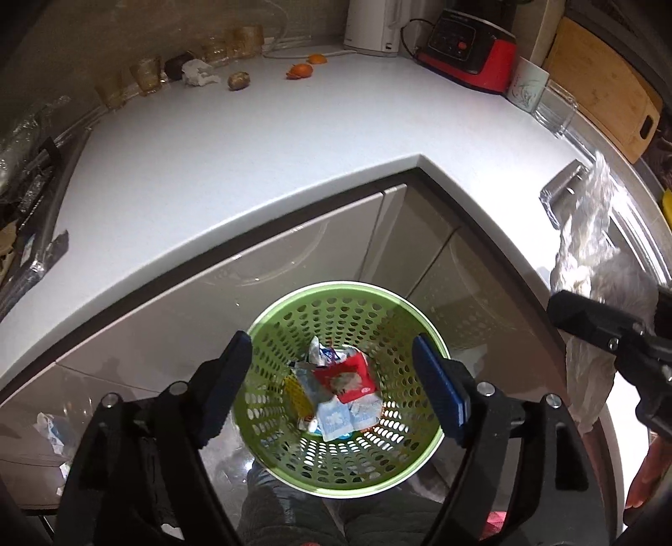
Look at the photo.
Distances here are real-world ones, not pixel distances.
**Question:** If I drew a straight line from pixel <242, 416> to pixel <428, 73>, how long would it be?
**Answer:** 70.6 centimeters

**Question:** What is the distance between the camera and the green basket at pixel <414, 313>?
**Answer:** 31.0 centimeters

**Question:** Now determine: pixel <360, 75> or pixel <242, 416>, which is farther from the camera?
**Answer:** pixel <360, 75>

**Question:** Say the depth of pixel <257, 256>.
**Answer:** 24.2 centimeters

**Question:** Which is at less depth: pixel <212, 191> or pixel <428, 73>?
**Answer:** pixel <212, 191>

**Question:** Compute the norm of the vector from pixel <161, 347> to the green basket at pixel <414, 313>.
**Answer:** 32.3 centimeters

**Question:** In the actual world, pixel <360, 75> is how far from pixel <212, 191>?
**Answer:** 35.9 centimeters

